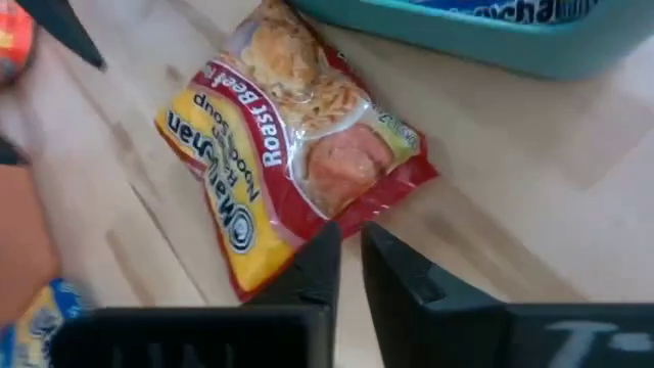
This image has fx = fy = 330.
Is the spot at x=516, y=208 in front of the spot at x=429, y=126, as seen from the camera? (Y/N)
Y

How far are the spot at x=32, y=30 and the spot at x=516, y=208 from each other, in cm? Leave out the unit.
45.3

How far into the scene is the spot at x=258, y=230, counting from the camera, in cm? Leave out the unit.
15.4

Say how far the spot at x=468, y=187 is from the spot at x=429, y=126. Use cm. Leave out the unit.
3.6

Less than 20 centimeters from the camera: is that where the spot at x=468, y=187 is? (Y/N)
Y

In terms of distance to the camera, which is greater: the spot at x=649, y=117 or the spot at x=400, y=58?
spot at x=400, y=58

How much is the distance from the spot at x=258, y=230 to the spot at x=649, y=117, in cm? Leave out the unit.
17.0

